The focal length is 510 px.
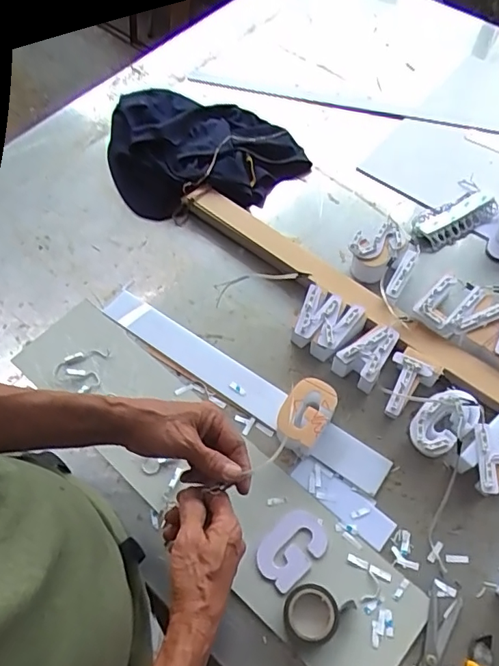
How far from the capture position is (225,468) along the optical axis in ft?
1.607

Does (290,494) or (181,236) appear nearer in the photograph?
(290,494)

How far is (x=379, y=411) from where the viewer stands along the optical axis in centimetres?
66.6

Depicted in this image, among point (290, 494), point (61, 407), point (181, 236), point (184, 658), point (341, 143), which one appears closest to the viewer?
point (184, 658)

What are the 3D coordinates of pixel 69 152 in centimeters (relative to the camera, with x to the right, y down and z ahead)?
(-33.0, -33.1, 92.6)

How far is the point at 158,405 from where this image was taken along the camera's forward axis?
0.499 m

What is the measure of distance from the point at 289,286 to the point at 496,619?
19.11 inches

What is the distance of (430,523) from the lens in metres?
0.598

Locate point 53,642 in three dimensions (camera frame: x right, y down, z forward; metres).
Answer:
(-0.132, 0.209, 0.341)

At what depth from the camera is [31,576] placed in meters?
0.331

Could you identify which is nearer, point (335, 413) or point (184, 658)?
point (184, 658)

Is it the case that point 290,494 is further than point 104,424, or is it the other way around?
point 290,494

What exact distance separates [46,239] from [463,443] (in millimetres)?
686

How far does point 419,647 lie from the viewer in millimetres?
534

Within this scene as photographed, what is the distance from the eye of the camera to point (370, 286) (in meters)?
0.757

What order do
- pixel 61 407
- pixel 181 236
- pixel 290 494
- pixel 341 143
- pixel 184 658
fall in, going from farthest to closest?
pixel 341 143
pixel 181 236
pixel 290 494
pixel 61 407
pixel 184 658

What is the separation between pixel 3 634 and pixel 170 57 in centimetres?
110.5

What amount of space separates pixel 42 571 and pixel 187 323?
1.442 feet

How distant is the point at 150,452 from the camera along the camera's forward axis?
51.0cm

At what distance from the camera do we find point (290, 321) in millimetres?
737

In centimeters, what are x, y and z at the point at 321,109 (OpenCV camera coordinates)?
(12.9, -39.9, 90.4)

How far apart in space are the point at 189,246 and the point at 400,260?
32.5 centimetres

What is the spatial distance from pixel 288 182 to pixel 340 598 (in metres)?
0.618
